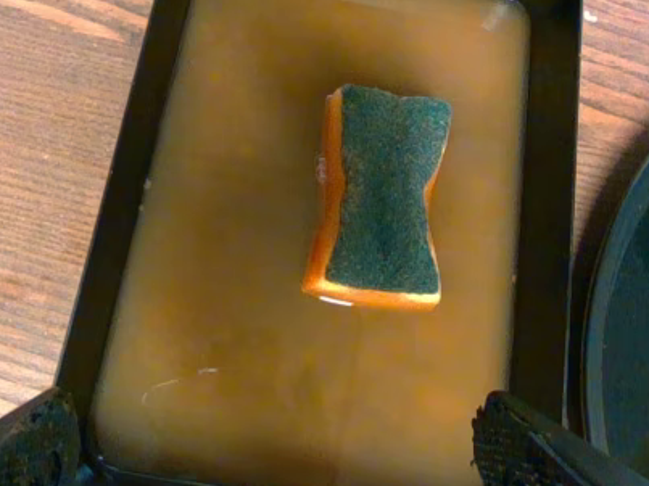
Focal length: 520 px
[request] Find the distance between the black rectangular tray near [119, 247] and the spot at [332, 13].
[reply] About 15.6 cm
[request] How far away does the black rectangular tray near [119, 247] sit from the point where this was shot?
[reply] About 21.8 cm
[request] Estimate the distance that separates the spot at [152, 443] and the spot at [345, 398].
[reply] About 8.3 cm
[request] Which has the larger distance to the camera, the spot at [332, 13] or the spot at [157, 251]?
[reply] The spot at [332, 13]
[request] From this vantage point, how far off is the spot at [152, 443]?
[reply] About 21.1 cm
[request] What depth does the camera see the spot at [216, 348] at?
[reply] About 22.3 cm
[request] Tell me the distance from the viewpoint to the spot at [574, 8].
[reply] About 25.0 cm
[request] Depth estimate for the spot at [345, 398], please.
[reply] About 22.8 cm
